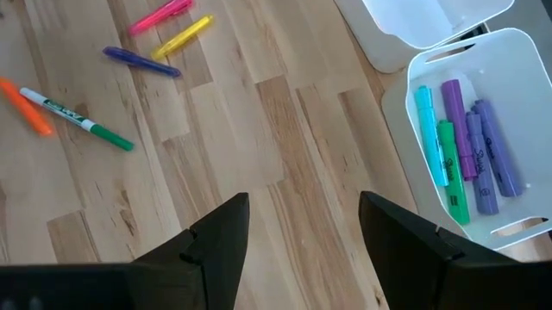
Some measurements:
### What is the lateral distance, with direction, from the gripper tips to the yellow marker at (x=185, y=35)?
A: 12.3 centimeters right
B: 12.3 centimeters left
B: 12.3 centimeters left

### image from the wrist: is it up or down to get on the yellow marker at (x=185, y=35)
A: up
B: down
A: up

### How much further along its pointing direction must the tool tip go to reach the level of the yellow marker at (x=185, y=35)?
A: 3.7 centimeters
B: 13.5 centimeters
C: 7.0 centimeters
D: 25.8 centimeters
D: 25.8 centimeters

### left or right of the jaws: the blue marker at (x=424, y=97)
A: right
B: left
A: right

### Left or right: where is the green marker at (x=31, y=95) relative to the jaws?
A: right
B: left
B: left

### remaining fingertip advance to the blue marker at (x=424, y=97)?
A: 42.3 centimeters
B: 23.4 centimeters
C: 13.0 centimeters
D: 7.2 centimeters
B: 23.4 centimeters

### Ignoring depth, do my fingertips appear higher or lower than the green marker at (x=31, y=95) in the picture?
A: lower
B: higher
A: lower

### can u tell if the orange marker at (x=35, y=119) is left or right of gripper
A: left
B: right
A: left

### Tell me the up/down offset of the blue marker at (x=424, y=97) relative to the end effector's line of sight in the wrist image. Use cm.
0.5 centimeters up

